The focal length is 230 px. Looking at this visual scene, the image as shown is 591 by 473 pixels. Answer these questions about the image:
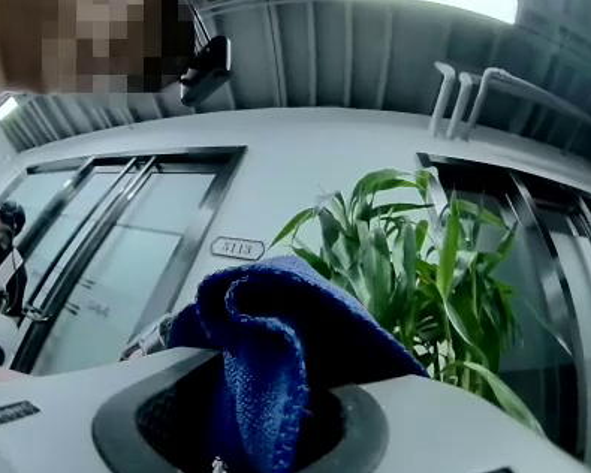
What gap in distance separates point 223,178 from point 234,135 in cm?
59.0

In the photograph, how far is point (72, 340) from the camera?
31.49 inches

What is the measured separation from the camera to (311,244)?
3.427 feet

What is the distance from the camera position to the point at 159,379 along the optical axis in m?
0.058

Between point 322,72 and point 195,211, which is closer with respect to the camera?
point 195,211

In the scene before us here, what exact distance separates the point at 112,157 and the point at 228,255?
1.778 metres

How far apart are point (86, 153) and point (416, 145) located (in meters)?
3.428

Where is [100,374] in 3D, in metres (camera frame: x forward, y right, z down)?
(0.050, -0.060, 0.047)

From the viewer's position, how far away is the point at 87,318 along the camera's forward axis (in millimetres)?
881

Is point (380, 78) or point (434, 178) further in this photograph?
point (380, 78)

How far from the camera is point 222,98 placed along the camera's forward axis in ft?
6.310

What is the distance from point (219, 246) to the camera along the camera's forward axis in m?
1.064

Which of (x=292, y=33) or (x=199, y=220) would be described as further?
(x=292, y=33)

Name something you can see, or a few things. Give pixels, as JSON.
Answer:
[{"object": "cloth", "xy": [264, 367]}, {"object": "plant", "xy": [428, 270]}]

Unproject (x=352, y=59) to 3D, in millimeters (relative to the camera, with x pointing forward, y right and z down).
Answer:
(1560, 520, -1417)

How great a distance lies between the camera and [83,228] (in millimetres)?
1183

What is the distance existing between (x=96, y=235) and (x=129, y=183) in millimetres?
510

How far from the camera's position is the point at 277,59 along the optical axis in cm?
160.4
